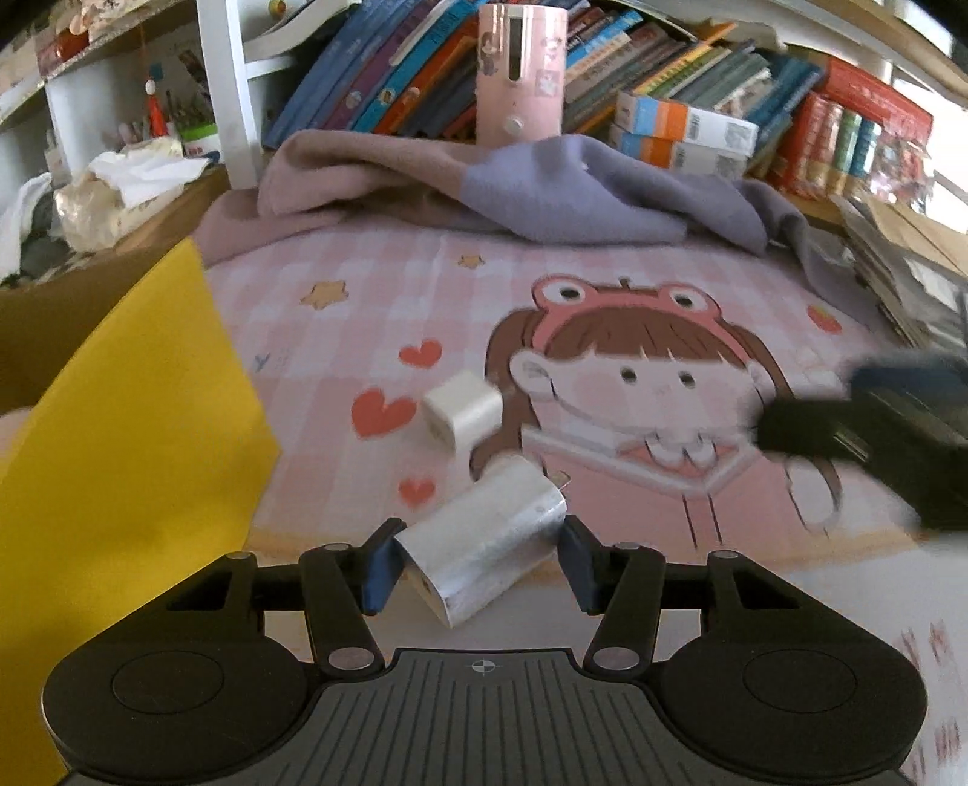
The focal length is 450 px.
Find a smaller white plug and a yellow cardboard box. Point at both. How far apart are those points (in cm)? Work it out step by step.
Smaller white plug: pixel (463, 412), depth ~ 19.4 cm
Yellow cardboard box: pixel (121, 436), depth ~ 10.0 cm
Difference across the image ~ 9.7 cm
Depth difference = 19.4 - 10.0 = 9.4 cm
Distance = sqrt(difference across the image**2 + depth difference**2) = sqrt(9.7**2 + 9.4**2) = 13.5 cm
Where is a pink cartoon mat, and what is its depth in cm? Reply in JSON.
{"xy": [605, 291], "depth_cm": 30.1}
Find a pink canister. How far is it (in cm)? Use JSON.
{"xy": [521, 73], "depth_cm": 30.7}
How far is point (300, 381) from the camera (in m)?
0.239
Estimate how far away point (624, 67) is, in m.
0.353
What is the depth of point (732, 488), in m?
0.196
